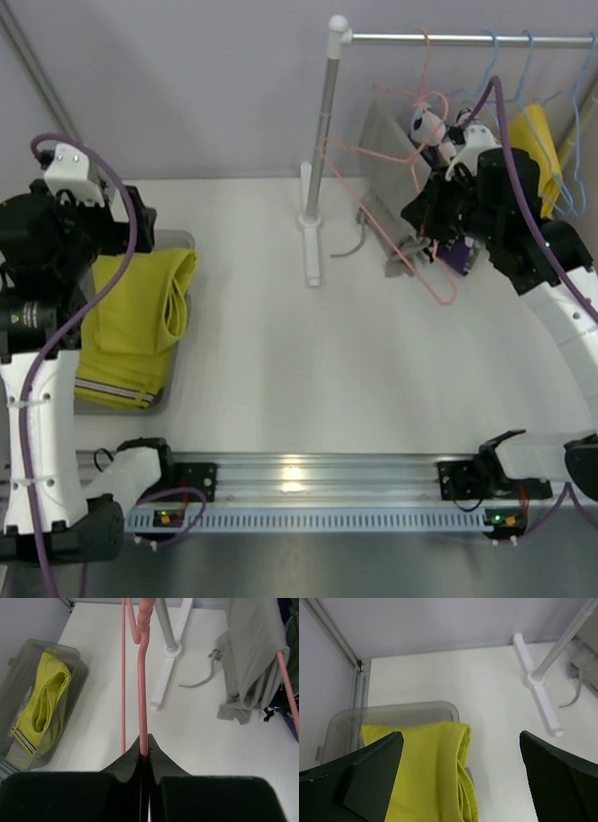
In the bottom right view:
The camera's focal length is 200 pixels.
the trousers at (429, 777) forward offset from the gripper tips along the tool axis: 9.0cm
required lateral move for the trousers at (429, 777): Left
